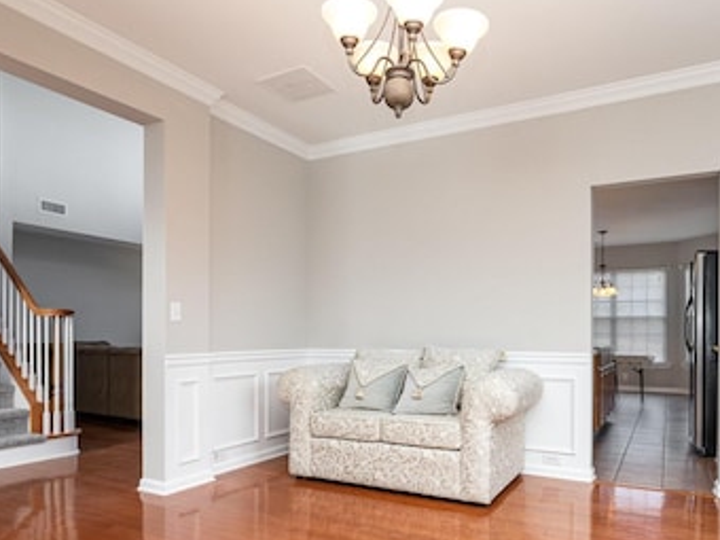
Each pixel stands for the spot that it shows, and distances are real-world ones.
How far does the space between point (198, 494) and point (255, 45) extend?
2.79 metres

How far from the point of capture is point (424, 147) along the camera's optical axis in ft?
15.2

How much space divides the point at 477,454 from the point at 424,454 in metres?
0.34

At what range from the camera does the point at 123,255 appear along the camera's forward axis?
837 centimetres

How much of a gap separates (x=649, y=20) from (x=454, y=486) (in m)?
2.83

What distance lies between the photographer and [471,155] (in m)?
4.42

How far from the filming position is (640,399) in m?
8.30

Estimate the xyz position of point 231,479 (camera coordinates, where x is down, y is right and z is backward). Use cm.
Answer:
(149, -89, -386)

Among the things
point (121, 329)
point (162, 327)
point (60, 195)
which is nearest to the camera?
point (162, 327)

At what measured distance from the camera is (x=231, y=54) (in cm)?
360

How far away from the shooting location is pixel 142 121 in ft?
12.5

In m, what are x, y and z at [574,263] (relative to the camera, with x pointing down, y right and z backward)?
(-0.03, 1.54, -3.90)

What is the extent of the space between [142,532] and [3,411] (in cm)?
246

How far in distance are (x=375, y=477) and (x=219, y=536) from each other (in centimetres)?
111

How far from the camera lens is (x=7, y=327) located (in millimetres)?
4979

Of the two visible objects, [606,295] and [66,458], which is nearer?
[66,458]

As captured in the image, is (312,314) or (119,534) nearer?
(119,534)

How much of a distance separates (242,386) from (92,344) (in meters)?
3.63

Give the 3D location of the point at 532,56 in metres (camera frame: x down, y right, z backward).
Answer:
(-1.28, 1.06, -3.47)

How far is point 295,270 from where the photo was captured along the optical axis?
503cm

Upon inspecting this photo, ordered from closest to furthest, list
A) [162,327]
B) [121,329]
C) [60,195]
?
[162,327] < [60,195] < [121,329]

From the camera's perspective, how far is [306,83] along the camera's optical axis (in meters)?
3.93

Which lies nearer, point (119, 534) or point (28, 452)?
point (119, 534)
